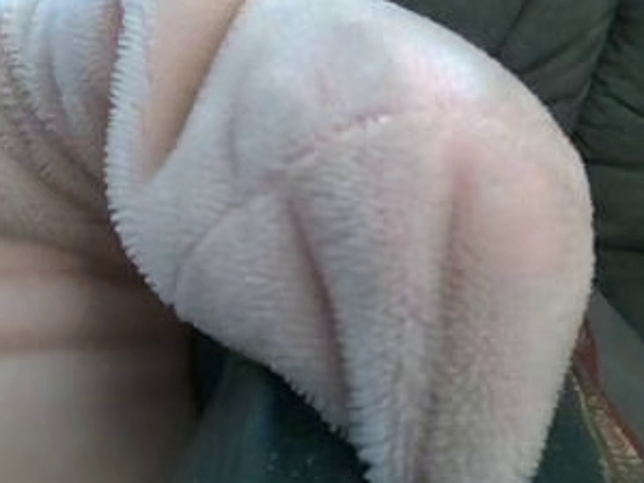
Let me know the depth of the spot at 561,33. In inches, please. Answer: 34.2
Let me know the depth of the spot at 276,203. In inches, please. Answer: 2.5
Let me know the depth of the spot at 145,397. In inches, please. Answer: 3.7
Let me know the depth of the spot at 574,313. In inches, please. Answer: 2.5
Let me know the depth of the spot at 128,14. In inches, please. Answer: 3.4
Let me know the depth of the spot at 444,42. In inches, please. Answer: 2.9
